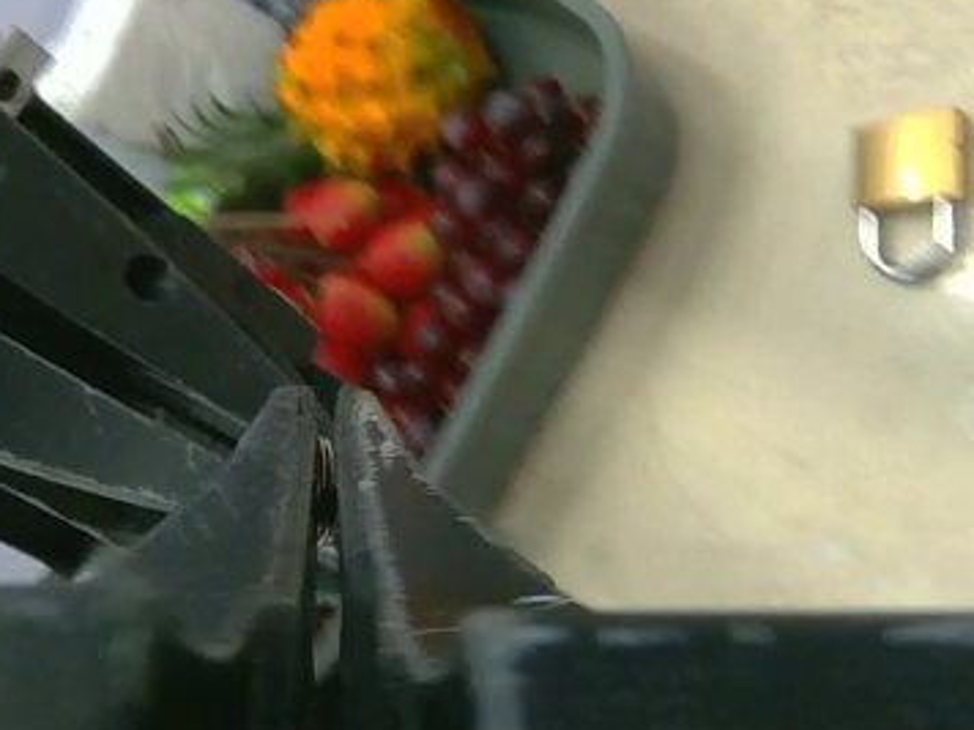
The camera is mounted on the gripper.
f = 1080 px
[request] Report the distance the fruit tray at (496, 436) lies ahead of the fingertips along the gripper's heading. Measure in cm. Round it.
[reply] 16 centimeters
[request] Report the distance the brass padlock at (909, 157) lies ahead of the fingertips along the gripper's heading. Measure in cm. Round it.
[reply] 19 centimeters
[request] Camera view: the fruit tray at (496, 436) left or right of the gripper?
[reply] right
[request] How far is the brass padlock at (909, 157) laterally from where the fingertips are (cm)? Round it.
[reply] right 20 centimeters
